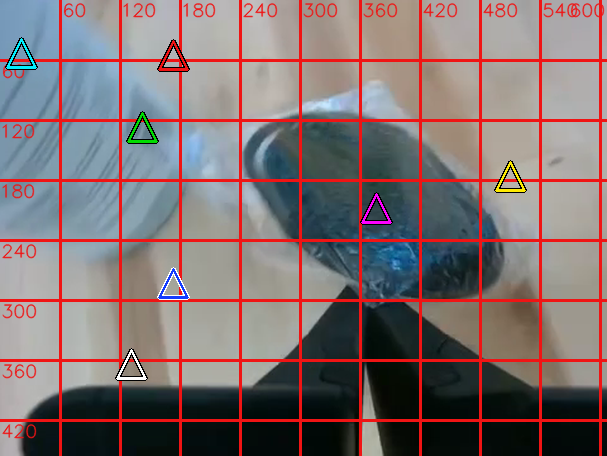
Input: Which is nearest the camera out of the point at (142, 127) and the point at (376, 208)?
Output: the point at (376, 208)
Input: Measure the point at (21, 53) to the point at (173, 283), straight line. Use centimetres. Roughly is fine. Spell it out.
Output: twelve centimetres
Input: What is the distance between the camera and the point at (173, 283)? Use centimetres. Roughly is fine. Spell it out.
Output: twenty-one centimetres
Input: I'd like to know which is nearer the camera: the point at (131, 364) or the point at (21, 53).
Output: the point at (21, 53)
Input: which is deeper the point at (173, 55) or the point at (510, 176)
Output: the point at (173, 55)
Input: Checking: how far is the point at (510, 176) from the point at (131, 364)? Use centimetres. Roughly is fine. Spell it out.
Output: twenty centimetres
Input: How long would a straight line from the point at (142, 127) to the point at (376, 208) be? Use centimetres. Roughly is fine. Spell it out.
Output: twelve centimetres
